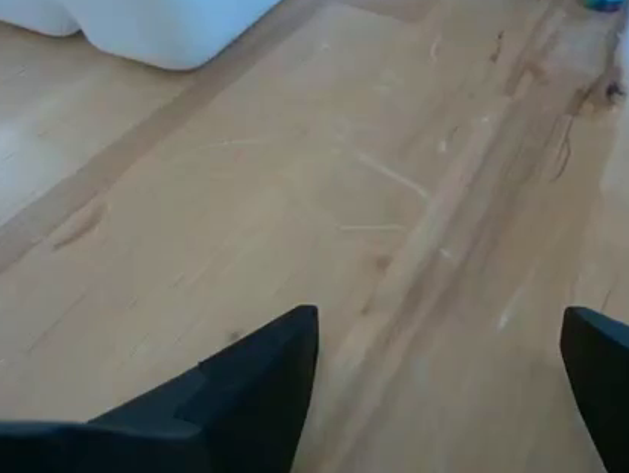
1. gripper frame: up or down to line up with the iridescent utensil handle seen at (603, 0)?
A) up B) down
A) up
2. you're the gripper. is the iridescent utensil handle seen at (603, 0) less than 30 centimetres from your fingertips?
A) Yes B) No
A) Yes
